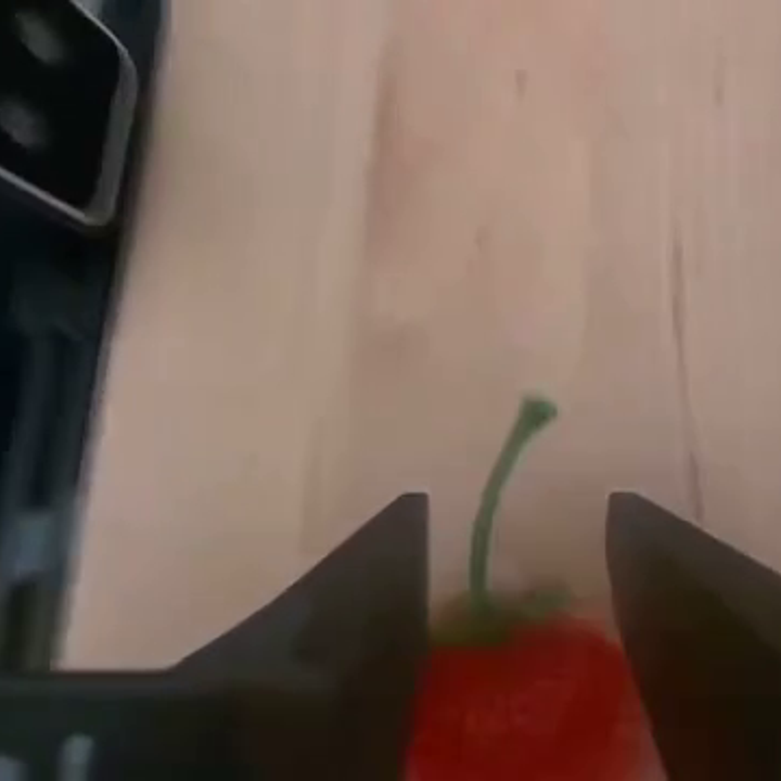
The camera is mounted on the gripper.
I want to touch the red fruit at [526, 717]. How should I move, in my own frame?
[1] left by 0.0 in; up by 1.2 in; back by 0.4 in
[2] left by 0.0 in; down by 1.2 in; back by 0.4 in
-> 2
